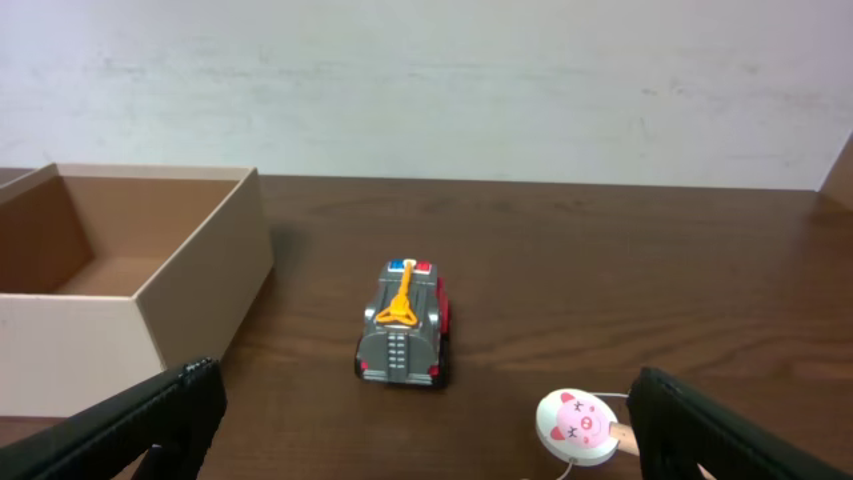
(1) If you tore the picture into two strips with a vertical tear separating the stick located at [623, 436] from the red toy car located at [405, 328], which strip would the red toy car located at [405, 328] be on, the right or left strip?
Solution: Left
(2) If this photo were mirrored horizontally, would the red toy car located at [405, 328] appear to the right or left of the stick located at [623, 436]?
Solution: Right
